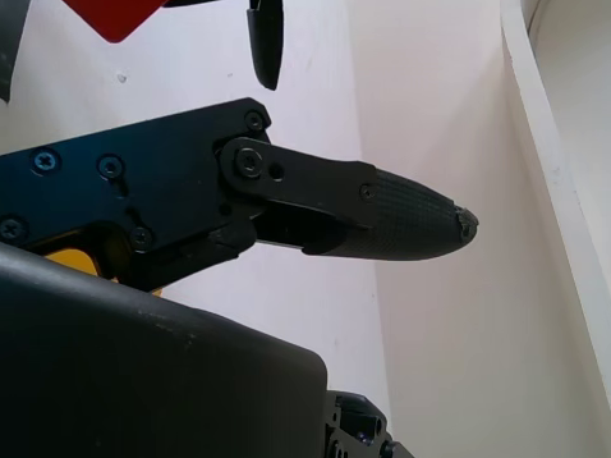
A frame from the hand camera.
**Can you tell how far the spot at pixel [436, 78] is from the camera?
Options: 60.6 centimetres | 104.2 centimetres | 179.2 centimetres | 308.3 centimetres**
104.2 centimetres

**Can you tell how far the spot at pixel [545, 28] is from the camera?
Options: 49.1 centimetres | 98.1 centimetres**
98.1 centimetres

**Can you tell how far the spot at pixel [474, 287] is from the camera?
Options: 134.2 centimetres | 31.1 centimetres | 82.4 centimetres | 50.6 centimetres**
82.4 centimetres

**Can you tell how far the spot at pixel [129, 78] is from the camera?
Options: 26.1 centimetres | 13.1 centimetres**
26.1 centimetres

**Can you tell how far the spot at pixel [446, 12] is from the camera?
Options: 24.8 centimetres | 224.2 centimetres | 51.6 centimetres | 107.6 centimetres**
107.6 centimetres

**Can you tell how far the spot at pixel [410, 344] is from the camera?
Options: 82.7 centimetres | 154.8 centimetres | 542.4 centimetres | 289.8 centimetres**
82.7 centimetres

